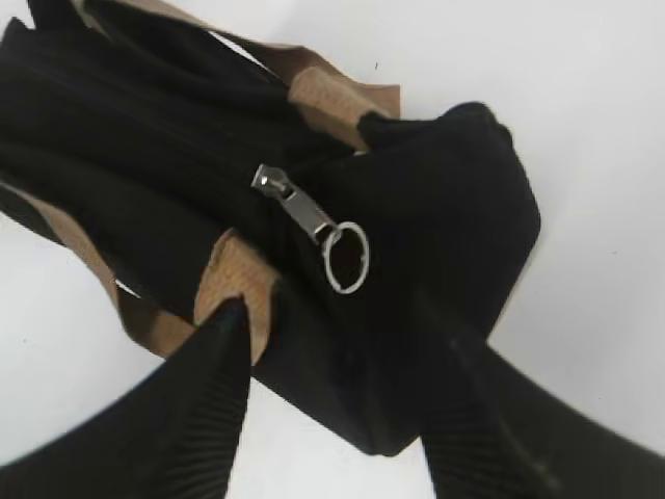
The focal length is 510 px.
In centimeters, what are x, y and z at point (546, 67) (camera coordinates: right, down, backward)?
(13.3, -10.3, -32.3)

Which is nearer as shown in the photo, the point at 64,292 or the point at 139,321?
the point at 139,321

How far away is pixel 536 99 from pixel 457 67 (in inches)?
2.14

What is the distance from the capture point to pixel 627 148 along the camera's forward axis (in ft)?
0.981

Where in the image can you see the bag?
[448,197]

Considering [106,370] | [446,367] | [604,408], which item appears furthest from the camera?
[106,370]

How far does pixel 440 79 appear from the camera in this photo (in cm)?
33.8

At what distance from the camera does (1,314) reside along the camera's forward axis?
0.392 m

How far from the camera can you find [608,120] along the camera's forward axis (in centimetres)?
30.6

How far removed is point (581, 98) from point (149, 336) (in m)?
0.292

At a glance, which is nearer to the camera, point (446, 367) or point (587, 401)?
point (446, 367)

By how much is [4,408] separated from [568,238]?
1.311ft

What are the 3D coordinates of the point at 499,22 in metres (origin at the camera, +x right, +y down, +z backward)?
(0.107, -0.136, -0.336)

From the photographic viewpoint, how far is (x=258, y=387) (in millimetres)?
322

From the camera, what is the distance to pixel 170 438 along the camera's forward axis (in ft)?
0.219

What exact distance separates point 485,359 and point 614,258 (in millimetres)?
234

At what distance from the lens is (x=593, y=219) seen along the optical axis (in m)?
0.294

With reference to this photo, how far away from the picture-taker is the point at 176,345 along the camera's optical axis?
28.6 cm
